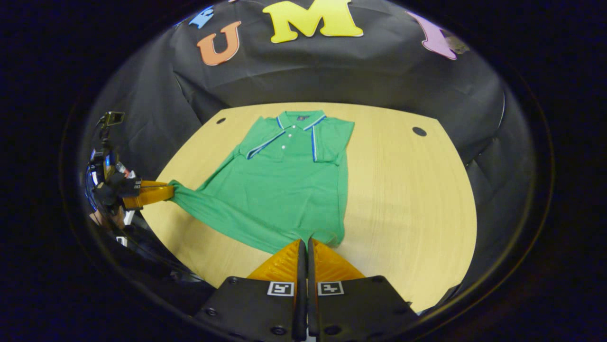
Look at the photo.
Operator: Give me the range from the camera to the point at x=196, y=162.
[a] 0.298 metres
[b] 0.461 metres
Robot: [b]
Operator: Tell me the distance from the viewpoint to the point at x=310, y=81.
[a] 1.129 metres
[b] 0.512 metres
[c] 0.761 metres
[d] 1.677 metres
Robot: [b]
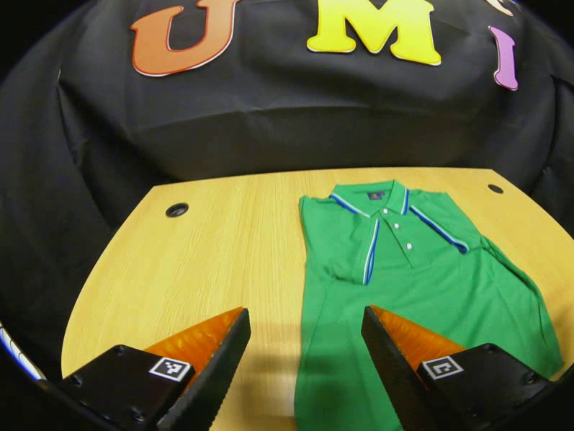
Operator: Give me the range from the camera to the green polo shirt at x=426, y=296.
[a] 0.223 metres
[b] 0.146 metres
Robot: [a]
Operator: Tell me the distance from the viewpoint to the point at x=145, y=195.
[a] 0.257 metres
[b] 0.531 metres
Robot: [b]
